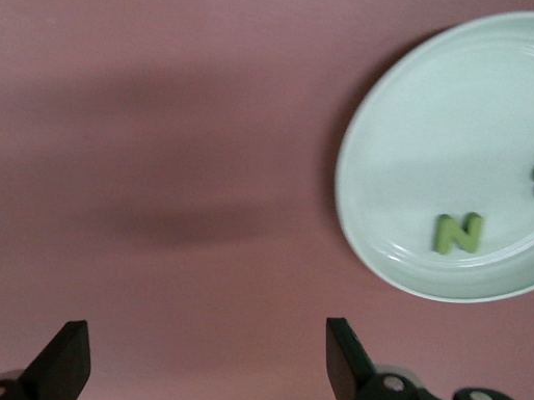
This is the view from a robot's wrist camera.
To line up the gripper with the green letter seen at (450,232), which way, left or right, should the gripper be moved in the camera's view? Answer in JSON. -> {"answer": "right"}
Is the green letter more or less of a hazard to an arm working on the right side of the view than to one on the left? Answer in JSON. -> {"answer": "more"}
